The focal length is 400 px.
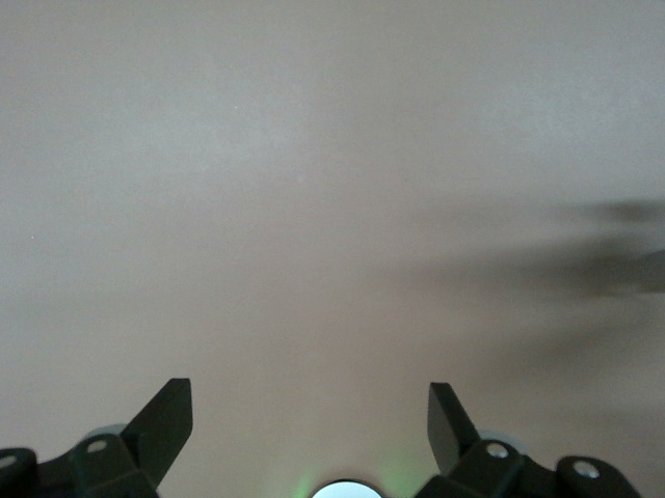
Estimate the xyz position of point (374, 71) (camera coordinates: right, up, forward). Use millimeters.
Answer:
(54, 254, 559)

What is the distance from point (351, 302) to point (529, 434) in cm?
37.6

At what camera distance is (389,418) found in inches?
26.42

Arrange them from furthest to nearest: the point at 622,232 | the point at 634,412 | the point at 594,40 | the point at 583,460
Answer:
the point at 634,412
the point at 622,232
the point at 594,40
the point at 583,460

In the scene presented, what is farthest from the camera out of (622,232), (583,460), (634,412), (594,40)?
(634,412)

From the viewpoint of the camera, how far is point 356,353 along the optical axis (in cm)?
64.8

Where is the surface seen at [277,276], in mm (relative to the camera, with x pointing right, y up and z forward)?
(-90, -36, 626)

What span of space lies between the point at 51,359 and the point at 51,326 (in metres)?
0.06

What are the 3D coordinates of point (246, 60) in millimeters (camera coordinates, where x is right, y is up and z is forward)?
(-125, 271, 562)

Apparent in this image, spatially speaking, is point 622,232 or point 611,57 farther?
point 622,232

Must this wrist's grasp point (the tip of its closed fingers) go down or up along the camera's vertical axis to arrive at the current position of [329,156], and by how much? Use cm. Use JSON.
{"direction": "up", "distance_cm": 20.4}

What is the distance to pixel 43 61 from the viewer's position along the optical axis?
57.1 centimetres

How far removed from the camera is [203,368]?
26.14 inches

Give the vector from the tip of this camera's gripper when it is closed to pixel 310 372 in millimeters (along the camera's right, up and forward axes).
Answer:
(-32, -134, 494)

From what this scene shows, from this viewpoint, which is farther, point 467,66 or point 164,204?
point 164,204

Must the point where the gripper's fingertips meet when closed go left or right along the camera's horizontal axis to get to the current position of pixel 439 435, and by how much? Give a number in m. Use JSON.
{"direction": "right", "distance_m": 0.046}

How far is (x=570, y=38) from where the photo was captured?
1.773ft

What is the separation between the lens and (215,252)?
2.039 ft

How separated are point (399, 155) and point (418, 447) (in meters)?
0.48

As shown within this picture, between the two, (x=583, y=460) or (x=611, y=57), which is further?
(x=611, y=57)

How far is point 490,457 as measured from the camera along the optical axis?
0.10m

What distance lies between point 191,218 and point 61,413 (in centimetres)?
42.5

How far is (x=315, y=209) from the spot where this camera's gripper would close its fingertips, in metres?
0.46

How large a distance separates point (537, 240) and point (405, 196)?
0.21 m

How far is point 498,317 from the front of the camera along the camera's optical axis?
2.057 feet

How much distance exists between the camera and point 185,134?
585 mm

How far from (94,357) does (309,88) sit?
556 millimetres
